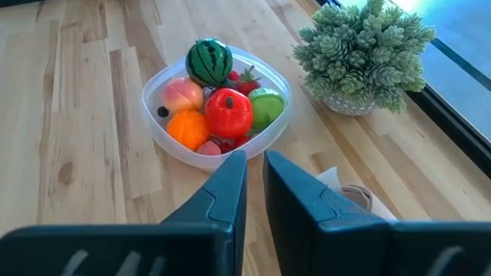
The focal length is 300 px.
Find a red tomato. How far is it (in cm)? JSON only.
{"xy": [228, 111], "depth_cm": 36.8}
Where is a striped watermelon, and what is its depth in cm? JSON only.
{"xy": [209, 61], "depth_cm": 39.7}
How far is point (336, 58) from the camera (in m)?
0.35
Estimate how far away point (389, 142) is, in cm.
40.5
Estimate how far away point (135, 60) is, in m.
0.52
